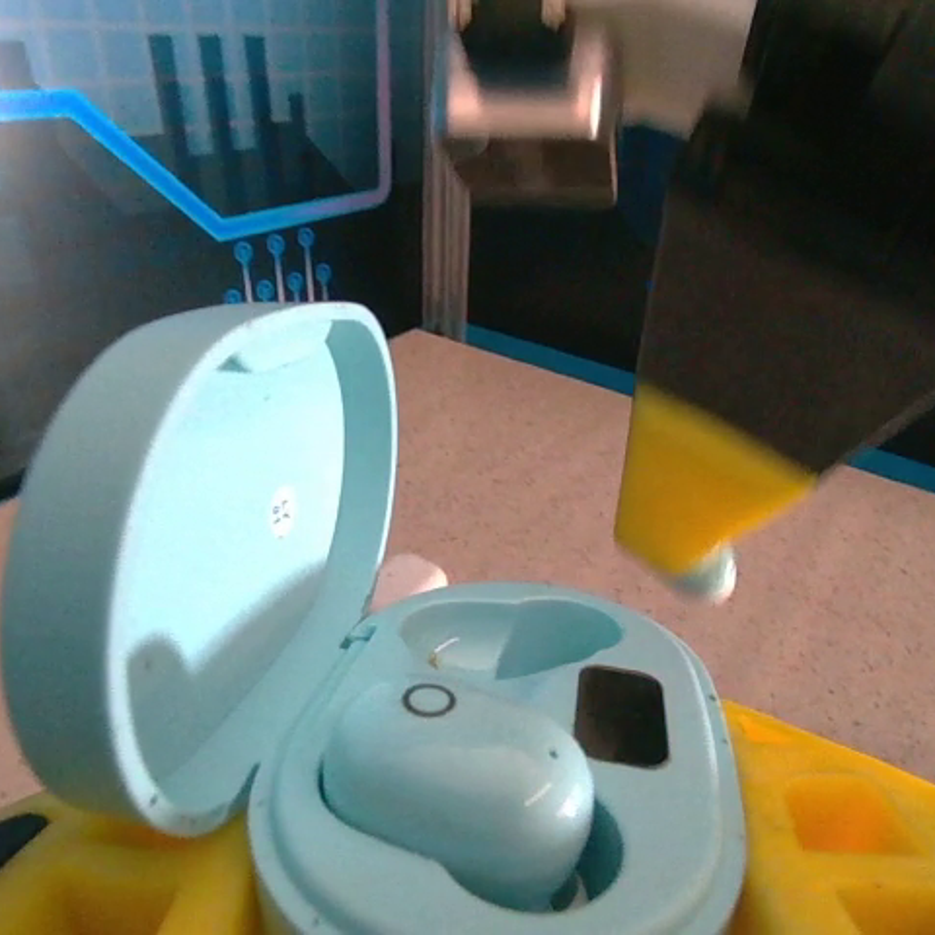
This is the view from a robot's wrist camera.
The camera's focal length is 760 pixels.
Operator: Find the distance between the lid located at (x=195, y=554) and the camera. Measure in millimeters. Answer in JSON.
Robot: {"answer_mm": 66}
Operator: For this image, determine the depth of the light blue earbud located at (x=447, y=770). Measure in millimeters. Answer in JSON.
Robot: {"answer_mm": 53}
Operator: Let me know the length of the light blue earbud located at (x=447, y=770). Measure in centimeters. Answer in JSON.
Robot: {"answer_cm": 2.0}
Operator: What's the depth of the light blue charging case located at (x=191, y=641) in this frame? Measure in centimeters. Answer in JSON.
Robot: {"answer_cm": 6.6}
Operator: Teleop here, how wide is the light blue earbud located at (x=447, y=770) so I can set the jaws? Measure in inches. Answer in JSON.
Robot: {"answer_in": 0.5}
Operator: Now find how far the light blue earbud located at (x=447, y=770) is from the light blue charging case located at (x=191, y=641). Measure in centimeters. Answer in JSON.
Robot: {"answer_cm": 2.7}
